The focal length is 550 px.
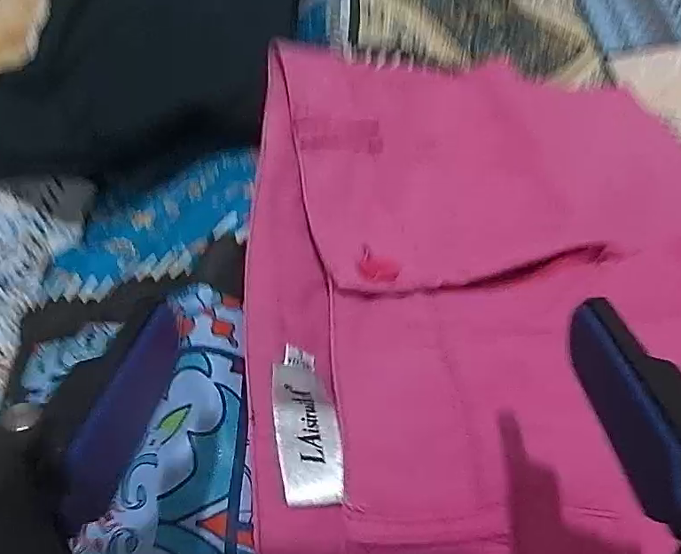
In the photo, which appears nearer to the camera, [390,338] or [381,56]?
[390,338]

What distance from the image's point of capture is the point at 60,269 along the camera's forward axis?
11.63 inches

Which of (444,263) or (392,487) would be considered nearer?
(392,487)

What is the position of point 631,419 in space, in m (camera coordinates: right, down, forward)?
(0.048, 0.026, 0.081)

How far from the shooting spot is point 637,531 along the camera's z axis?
141mm

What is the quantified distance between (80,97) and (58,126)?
0.025 m

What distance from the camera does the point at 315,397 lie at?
17.6cm

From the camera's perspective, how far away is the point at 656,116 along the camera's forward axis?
1.234 feet

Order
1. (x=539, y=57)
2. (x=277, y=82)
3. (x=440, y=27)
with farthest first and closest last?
(x=539, y=57) → (x=440, y=27) → (x=277, y=82)

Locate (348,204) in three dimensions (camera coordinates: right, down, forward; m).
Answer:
(0.003, -0.034, 0.252)

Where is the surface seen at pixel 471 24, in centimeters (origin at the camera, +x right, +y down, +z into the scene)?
(10.3, -19.5, 38.5)

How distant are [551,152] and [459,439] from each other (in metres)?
0.213

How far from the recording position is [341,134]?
27.8 cm

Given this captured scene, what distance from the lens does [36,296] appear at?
0.297 meters

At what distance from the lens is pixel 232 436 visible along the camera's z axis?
0.177m

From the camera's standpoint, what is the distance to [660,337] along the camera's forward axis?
20.3 centimetres

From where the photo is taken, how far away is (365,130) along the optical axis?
285 mm

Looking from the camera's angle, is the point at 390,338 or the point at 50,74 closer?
the point at 390,338

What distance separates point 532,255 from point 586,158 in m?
0.131

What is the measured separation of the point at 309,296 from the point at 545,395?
0.319 feet

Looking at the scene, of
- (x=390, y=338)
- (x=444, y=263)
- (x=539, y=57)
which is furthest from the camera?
(x=539, y=57)

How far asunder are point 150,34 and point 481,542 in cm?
35.0

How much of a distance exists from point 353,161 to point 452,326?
10.9cm
